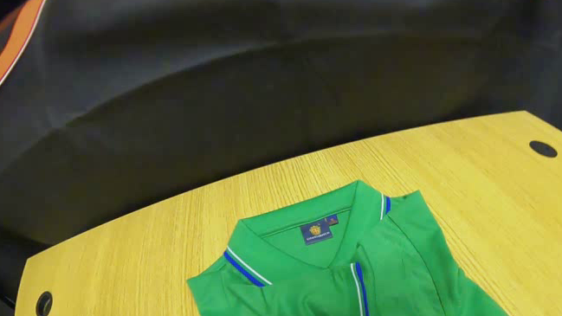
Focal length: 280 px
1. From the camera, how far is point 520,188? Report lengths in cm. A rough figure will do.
Roughly 24 cm from the viewpoint.
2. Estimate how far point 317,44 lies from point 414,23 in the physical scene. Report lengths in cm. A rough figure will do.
Close to 14 cm.
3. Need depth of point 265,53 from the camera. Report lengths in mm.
Maybe 312 mm.
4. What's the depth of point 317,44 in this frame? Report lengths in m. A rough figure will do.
Its depth is about 0.32 m.
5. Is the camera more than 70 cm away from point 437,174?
No
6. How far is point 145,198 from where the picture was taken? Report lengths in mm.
Its depth is about 381 mm.
